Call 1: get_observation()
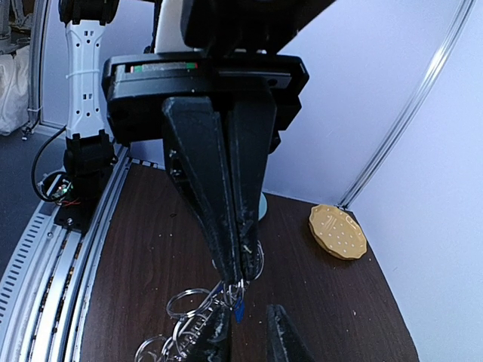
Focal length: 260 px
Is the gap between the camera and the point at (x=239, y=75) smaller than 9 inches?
Yes.

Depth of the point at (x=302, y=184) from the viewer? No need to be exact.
32 inches.

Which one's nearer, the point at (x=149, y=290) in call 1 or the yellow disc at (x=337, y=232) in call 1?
The point at (x=149, y=290) in call 1.

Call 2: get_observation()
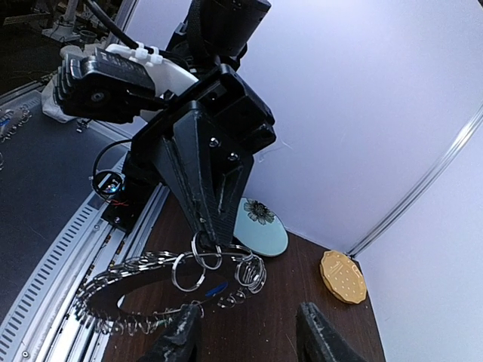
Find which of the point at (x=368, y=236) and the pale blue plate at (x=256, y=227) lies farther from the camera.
The point at (x=368, y=236).

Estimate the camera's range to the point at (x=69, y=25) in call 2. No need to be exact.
33 inches.

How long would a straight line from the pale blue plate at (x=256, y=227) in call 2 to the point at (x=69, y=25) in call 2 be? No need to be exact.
48 inches.

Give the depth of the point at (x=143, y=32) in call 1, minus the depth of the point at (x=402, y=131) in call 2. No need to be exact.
-7 inches.

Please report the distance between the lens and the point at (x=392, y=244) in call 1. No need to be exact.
25 inches.

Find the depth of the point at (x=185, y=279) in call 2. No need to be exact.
5 inches.

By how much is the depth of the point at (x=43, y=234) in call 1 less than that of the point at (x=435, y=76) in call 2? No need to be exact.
8 inches.

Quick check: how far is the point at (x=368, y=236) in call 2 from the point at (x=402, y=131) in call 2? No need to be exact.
16 inches.

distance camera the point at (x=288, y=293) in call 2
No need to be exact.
22 inches.

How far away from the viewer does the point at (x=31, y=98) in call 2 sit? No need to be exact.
22 inches.

